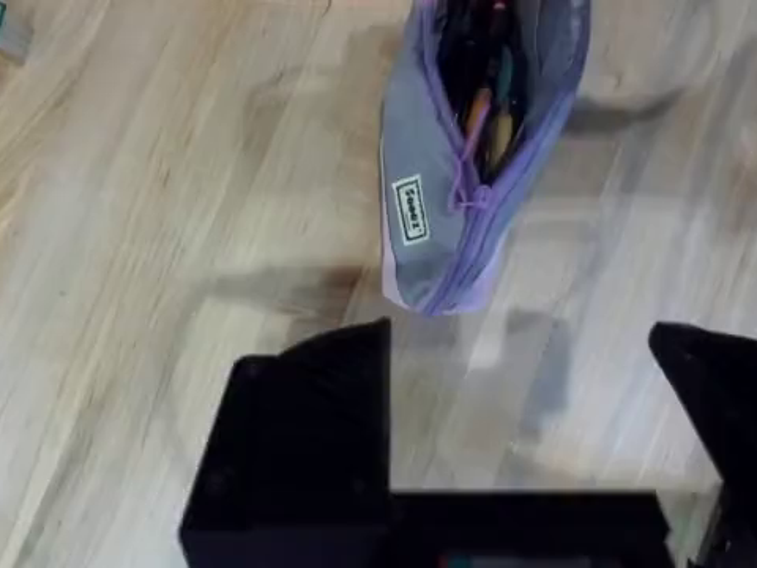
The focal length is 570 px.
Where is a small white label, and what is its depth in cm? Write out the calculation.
Location: (406, 186)
Opposite edges: (406, 179), (416, 242)
Span in the image = sqrt((416 - 406)^2 + (242 - 179)^2) = 64 px
Physical span ≈ 3.8 cm
Distance = focal length * physical span / span in the image = 570 * 3.8 / 64 = 33.8 cm
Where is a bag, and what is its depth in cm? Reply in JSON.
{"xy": [448, 213], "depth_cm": 32.4}
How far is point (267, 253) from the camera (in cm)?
39.1
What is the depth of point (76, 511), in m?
0.374
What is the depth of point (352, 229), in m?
0.395
